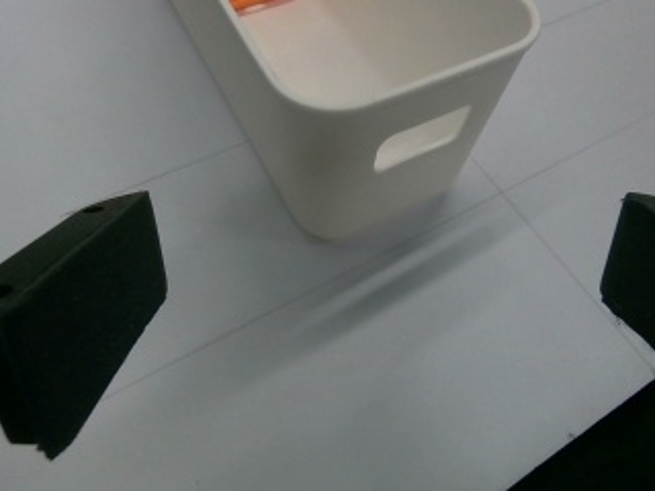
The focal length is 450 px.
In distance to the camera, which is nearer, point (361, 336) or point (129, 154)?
point (361, 336)

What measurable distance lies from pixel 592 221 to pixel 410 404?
0.133 meters

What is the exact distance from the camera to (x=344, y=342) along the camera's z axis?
0.190m

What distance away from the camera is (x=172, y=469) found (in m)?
0.168

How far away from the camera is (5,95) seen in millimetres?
255

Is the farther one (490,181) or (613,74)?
(613,74)

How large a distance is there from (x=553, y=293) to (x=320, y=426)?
0.121 m

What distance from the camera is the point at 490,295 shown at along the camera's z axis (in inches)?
7.88

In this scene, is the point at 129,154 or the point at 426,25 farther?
the point at 129,154

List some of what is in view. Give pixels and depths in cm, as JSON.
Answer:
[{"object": "white bin", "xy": [371, 113], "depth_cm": 13.0}]

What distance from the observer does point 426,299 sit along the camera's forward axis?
199 millimetres

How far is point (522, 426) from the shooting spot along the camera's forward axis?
174mm

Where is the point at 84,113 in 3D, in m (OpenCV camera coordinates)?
(-0.132, -0.072, 0.250)

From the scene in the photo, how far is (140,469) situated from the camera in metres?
0.168

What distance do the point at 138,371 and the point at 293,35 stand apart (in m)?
0.211

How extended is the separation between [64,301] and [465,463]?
0.156 meters

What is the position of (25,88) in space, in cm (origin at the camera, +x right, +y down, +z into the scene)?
(-16.8, -8.8, 25.8)

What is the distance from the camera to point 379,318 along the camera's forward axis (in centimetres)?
19.5
